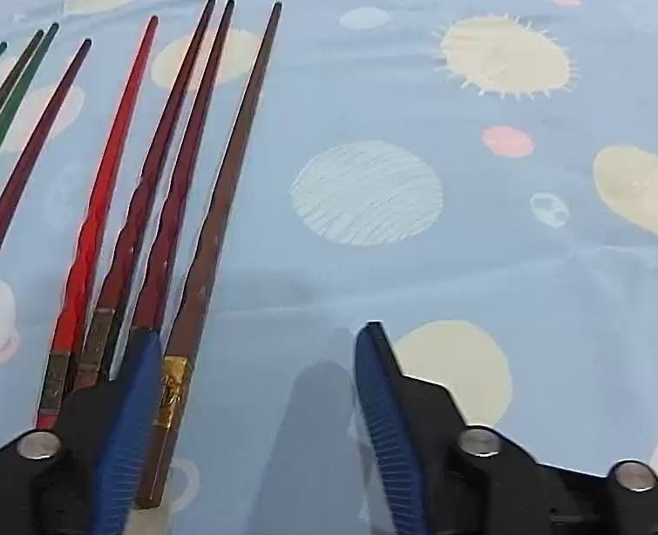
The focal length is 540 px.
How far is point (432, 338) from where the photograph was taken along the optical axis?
143mm

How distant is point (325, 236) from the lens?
16.6 cm

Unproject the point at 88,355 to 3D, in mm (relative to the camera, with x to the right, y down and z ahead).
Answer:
(-65, 26, 138)

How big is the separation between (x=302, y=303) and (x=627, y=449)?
3.89 inches

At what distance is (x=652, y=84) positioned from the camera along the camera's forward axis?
210 millimetres

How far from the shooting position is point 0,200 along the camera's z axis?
0.178m

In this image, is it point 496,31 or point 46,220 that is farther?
point 496,31

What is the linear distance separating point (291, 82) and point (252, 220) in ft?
0.251

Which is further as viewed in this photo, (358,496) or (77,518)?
(358,496)

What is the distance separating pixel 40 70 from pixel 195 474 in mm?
225

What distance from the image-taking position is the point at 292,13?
0.253 m

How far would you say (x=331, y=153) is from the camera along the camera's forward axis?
0.189 m

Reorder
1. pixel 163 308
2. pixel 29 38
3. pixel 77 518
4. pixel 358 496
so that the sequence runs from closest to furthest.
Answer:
pixel 77 518 → pixel 358 496 → pixel 163 308 → pixel 29 38

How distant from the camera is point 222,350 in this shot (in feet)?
0.469

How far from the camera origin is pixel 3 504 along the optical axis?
0.060 metres

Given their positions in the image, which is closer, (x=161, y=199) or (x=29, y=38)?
(x=161, y=199)

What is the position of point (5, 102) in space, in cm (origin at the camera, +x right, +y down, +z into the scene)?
(-15.7, -7.9, 22.1)

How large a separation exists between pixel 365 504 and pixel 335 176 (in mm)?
108

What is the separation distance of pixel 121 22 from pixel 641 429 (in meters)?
0.301

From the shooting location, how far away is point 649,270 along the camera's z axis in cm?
15.1

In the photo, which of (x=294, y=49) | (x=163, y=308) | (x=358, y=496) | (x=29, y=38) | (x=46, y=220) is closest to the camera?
(x=358, y=496)

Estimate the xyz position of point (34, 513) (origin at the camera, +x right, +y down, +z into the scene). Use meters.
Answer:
(-0.039, 0.036, 0.061)

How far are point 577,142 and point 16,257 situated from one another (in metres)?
0.209
